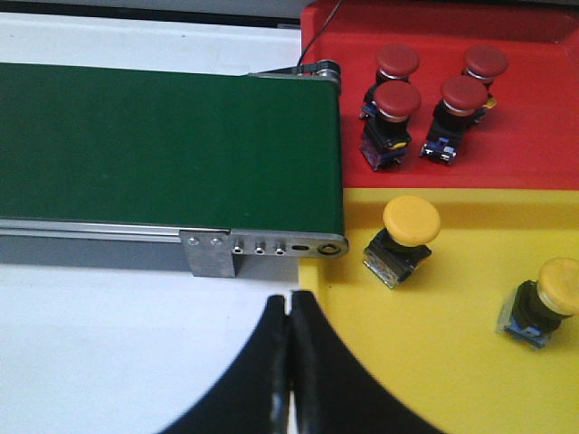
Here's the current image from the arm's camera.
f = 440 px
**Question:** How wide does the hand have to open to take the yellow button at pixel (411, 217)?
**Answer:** Approximately 3.7 cm

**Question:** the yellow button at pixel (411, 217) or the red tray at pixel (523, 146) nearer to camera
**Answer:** The yellow button

